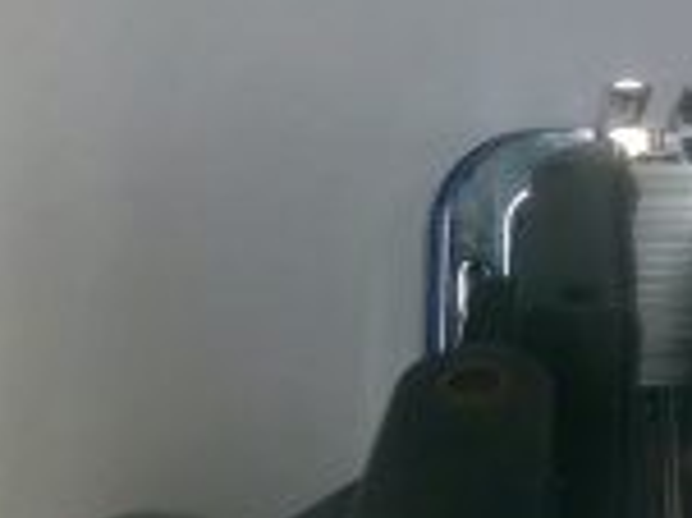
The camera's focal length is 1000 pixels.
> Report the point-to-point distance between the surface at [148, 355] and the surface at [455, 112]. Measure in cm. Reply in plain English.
They're about 5.6 cm apart.
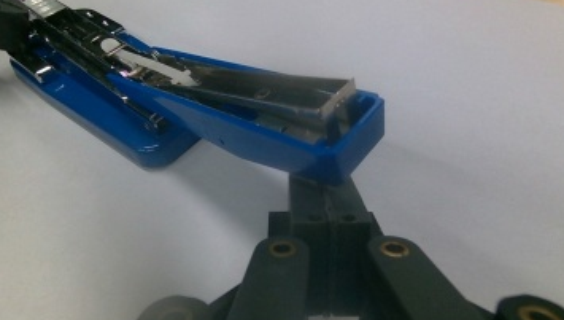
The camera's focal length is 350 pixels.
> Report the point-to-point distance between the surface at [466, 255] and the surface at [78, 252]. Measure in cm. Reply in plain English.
They're about 13.9 cm apart.
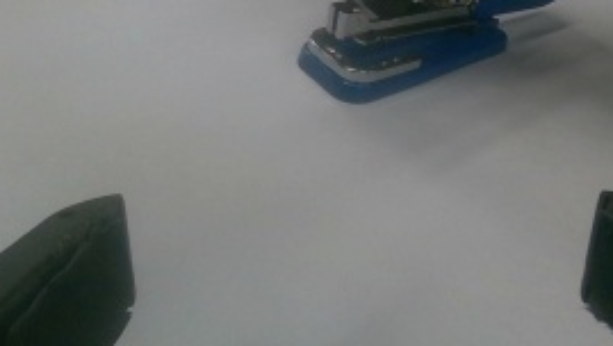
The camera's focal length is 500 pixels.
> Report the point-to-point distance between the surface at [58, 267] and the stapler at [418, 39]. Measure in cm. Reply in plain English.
They're about 25.3 cm apart.
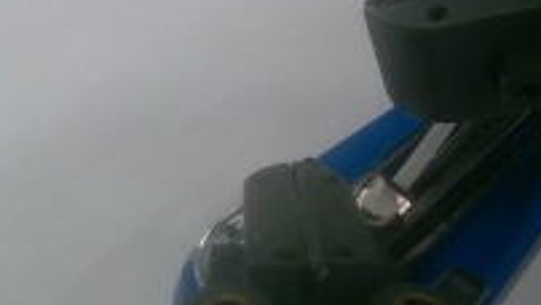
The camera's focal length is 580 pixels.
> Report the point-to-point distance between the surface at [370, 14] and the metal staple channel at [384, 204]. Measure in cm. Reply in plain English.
They're about 4.0 cm apart.
